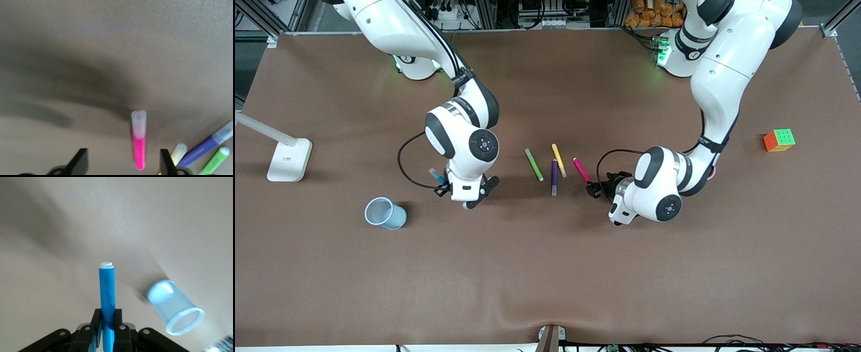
> Relative to the gripper, where exactly is the pink marker at (140, 143): left/right, above/below, ahead/behind? Use centimeters.
1.8cm to the right, 0.7cm up and 3.7cm forward, relative to the hand.
